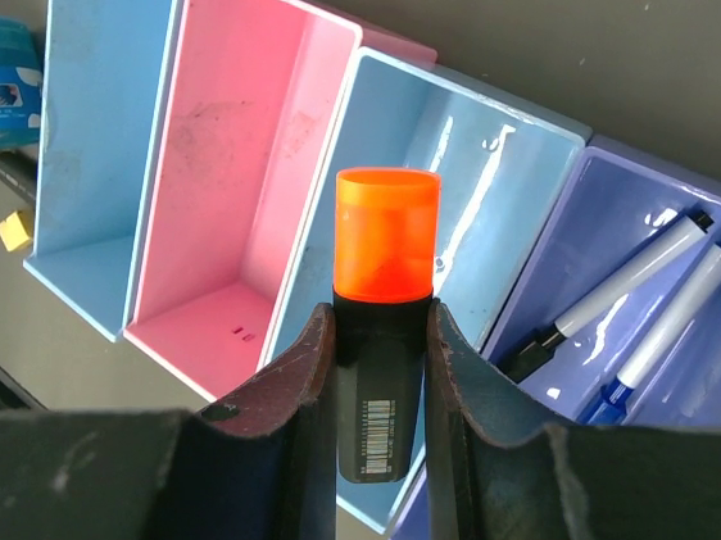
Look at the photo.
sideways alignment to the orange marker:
Right 0.001 metres.
